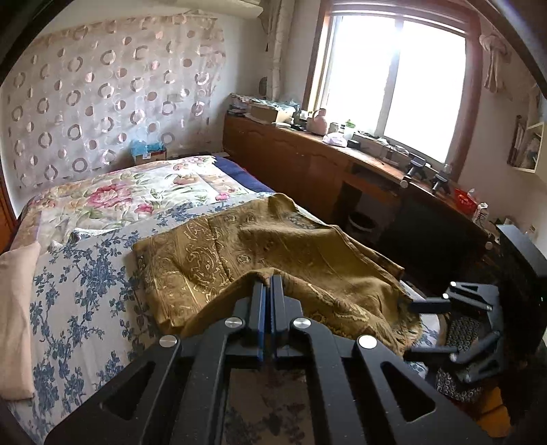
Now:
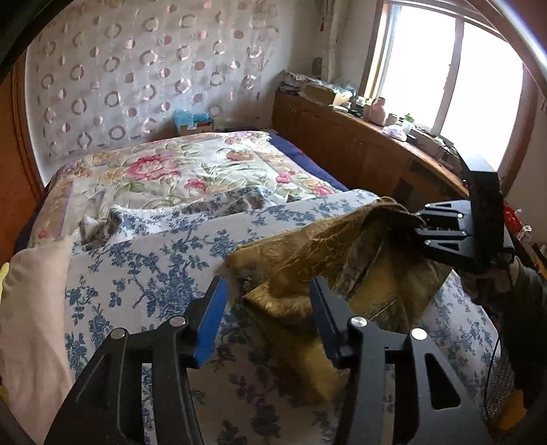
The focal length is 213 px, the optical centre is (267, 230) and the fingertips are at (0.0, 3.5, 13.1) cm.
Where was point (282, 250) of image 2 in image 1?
[167, 237]
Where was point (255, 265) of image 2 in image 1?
[146, 248]
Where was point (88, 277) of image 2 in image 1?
[49, 267]
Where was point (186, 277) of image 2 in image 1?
[106, 261]
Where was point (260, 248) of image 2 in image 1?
[152, 237]
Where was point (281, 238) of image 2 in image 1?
[169, 230]
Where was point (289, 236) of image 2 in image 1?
[175, 228]
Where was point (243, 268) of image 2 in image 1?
[140, 251]
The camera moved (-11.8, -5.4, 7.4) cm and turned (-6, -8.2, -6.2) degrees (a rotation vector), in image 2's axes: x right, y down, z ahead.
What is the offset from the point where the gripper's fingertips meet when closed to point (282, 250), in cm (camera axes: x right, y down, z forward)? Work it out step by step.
Match in image 1: (167, 237)
Lens distortion: too large to triangulate
Depth: about 21.9 cm
Right of the camera = (x - centre x) * depth / focal length = (282 - 267) * 21.9 / 213 = 1.5 cm
Down from the camera = (y - centre y) * depth / focal length = (250 - 230) * 21.9 / 213 = 2.1 cm
Offset = (right, down, depth) - fingertips = (1.5, 2.1, 21.9) - (0.0, 3.5, 13.1) = (1.5, -1.4, 8.8) cm
Is that point where the fingertips would close? no
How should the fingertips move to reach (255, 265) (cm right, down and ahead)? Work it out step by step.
Match in image 1: (146, 248)
Lens distortion: too large to triangulate
Depth: about 20.8 cm
Right of the camera = (x - centre x) * depth / focal length = (255 - 267) * 20.8 / 213 = -1.2 cm
Down from the camera = (y - centre y) * depth / focal length = (265 - 230) * 20.8 / 213 = 3.4 cm
Offset = (right, down, depth) - fingertips = (-1.2, 3.4, 20.8) - (0.0, 3.5, 13.1) = (-1.2, -0.1, 7.7) cm
Is that point where the fingertips would close? no
